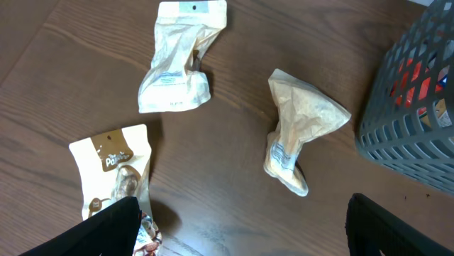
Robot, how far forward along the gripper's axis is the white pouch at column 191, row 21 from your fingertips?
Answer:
16.0 inches from the fingertips.
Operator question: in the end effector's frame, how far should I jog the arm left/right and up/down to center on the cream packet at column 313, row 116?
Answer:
Move 5.5 inches right and 3.1 inches down.
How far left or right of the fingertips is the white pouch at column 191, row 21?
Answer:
I'd say 2.7 inches left.
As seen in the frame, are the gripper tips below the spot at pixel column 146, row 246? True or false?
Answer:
False.
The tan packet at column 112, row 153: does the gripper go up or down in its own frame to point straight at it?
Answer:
Move the gripper down.
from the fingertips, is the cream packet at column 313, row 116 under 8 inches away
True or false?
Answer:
False
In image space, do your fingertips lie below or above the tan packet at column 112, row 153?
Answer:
In the camera image, the fingertips are below the tan packet at column 112, row 153.
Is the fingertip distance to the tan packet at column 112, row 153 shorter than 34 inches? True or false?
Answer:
True
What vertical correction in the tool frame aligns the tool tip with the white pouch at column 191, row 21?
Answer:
Shift 2.4 inches up to line up.
